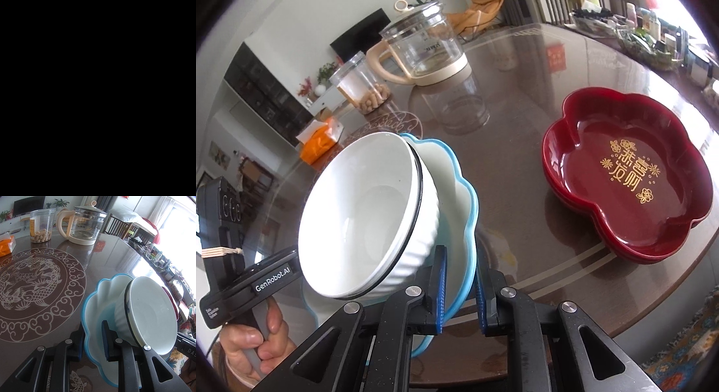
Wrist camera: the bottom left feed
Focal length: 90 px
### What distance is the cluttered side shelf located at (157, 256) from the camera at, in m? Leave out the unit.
0.775

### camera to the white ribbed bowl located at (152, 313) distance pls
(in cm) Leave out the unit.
14.1

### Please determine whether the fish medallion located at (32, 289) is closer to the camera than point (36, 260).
yes

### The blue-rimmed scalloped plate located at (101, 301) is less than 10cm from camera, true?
no

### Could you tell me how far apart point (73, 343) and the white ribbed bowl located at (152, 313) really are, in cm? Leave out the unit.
13.8

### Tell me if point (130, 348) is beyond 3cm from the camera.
yes

